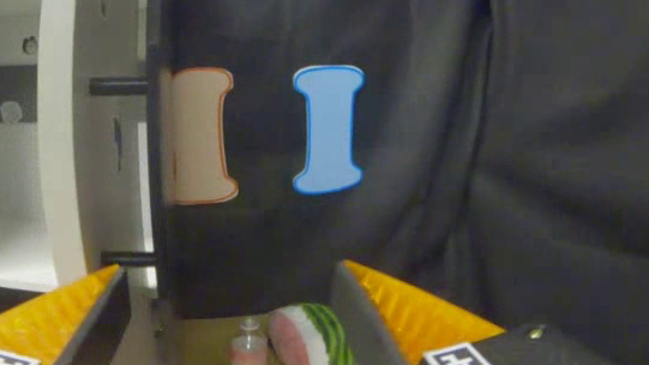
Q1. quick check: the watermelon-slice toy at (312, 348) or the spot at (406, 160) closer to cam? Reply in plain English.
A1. Between the watermelon-slice toy at (312, 348) and the spot at (406, 160), the one more in the foreground is the watermelon-slice toy at (312, 348).

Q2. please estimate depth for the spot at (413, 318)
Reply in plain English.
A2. The camera sees the spot at (413, 318) at a depth of 12.0 cm.

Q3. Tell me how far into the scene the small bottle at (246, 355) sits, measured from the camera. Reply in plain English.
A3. The scene depth at the small bottle at (246, 355) is 63.2 cm.

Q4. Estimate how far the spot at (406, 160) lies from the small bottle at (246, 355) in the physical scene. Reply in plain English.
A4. The straight-line distance between the small bottle at (246, 355) and the spot at (406, 160) is 57.8 cm.

